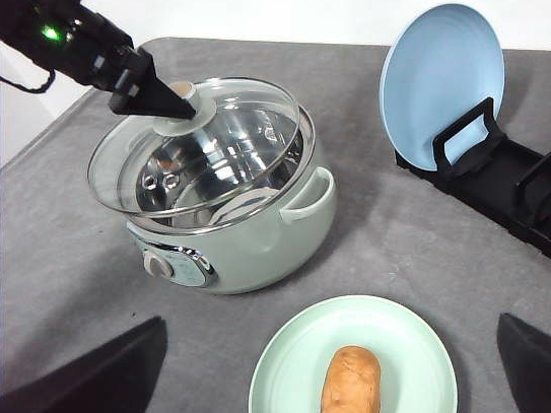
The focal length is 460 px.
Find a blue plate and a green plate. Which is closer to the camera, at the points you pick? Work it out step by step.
Blue plate: pixel (443, 64), depth ≈ 58.6 cm
Green plate: pixel (417, 383), depth ≈ 44.8 cm
Depths: 44.8 < 58.6
Closer: green plate
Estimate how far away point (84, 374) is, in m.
0.088
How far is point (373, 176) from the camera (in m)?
0.653
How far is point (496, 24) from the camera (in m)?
0.764
